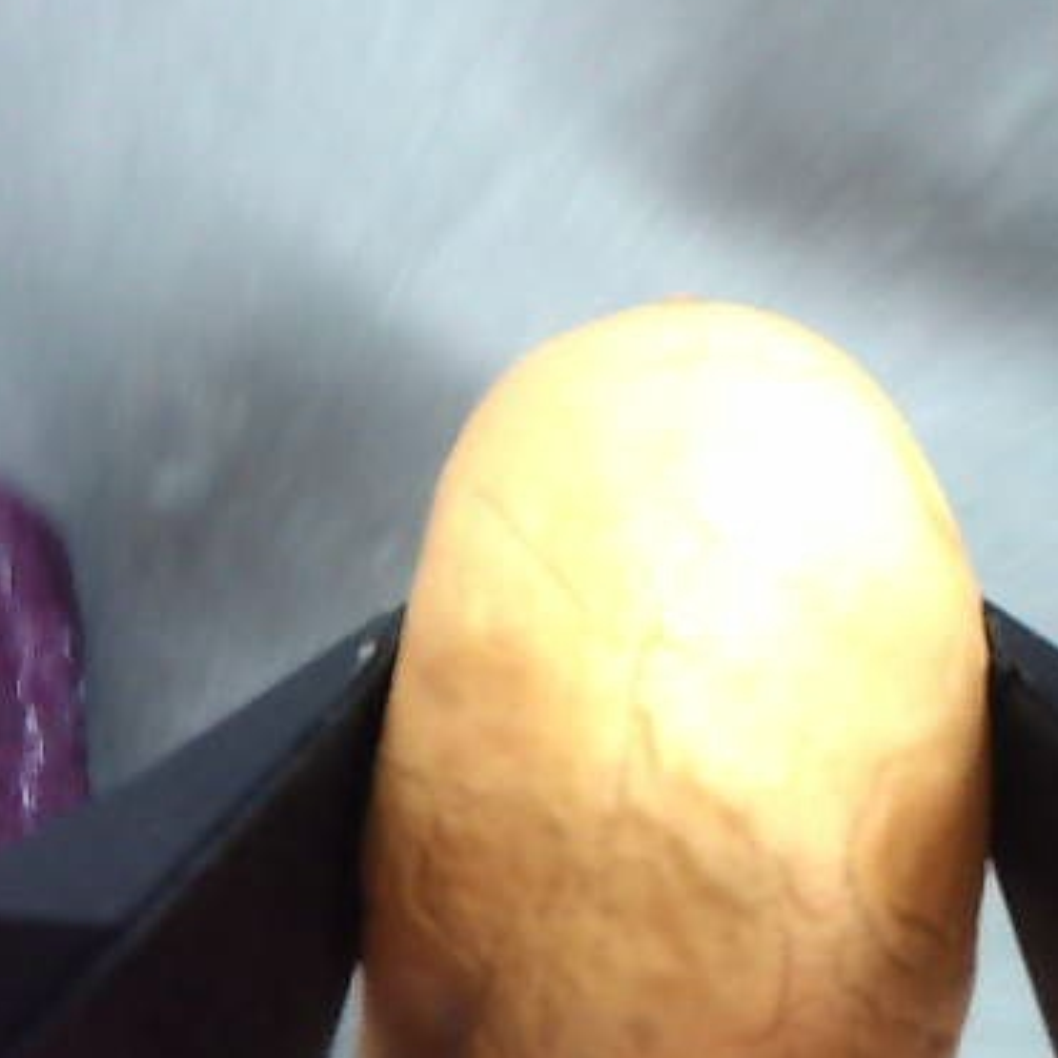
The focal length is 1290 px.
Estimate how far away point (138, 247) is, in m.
0.35
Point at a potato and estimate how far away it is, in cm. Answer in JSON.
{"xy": [679, 827], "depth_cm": 9.1}
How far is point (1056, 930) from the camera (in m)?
0.11
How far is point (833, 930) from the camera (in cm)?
9.3
